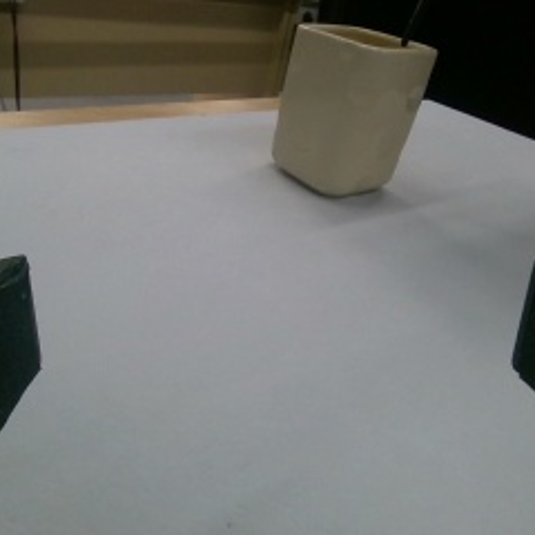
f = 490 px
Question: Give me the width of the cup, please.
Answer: About 9.9 cm.

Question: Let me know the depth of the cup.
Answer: About 31.2 cm.

